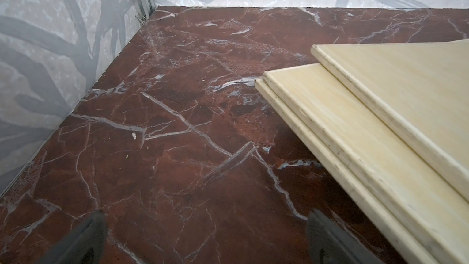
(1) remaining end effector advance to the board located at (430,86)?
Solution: about 3.1 inches
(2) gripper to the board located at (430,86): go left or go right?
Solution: right
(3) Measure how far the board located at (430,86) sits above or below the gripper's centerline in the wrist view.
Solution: 1.2 inches up
